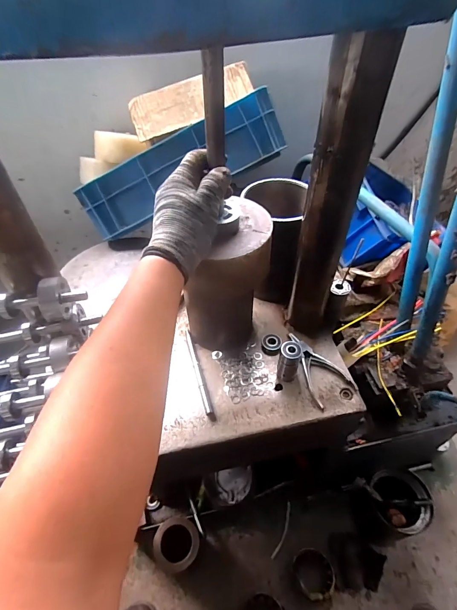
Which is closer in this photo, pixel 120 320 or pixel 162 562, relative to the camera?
pixel 120 320

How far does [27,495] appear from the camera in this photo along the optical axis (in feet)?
0.609

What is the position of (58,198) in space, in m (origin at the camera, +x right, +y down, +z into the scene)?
(-0.477, -0.297, 0.941)

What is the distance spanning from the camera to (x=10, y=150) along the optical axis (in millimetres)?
841

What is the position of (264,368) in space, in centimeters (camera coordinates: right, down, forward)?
(5.8, 10.4, 55.0)

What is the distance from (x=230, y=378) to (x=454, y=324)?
0.849 m

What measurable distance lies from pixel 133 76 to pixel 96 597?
912mm

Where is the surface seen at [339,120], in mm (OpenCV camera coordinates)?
(116, -192, 351)

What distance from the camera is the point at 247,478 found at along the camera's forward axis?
0.784 m

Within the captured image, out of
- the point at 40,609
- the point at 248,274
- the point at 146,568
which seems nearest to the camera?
the point at 40,609

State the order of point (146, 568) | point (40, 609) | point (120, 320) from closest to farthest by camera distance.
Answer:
1. point (40, 609)
2. point (120, 320)
3. point (146, 568)

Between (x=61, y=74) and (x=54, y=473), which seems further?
(x=61, y=74)

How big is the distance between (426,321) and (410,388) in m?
0.149

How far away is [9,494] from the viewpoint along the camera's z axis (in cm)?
18.9

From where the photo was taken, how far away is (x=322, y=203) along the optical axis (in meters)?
0.417

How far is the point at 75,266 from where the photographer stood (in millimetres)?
693

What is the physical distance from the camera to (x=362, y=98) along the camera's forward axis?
0.333m

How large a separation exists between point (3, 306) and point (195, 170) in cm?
27.7

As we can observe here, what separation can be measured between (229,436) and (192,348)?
0.160m

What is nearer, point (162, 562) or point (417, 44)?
point (162, 562)

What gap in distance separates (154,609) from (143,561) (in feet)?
0.290

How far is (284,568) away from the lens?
71.6 cm

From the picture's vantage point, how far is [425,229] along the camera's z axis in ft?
1.682
